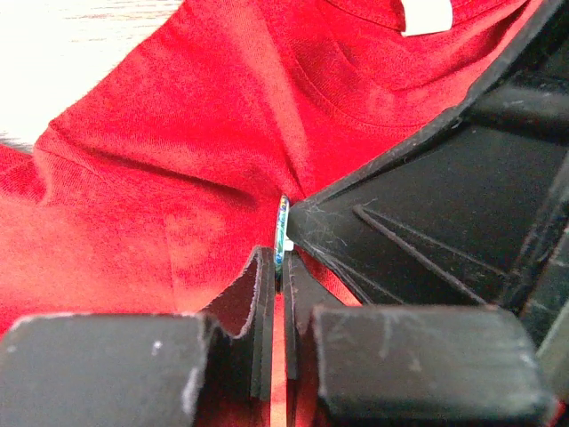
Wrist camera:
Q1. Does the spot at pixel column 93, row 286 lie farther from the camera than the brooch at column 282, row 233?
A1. yes

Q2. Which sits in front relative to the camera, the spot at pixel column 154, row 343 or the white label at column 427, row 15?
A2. the spot at pixel column 154, row 343

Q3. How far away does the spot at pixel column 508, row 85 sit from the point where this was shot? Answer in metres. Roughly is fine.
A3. 0.06 metres

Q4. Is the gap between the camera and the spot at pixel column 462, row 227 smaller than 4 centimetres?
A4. no

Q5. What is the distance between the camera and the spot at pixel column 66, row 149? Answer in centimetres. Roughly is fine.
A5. 15 centimetres

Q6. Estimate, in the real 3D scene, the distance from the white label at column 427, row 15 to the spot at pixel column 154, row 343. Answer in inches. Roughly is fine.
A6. 8 inches

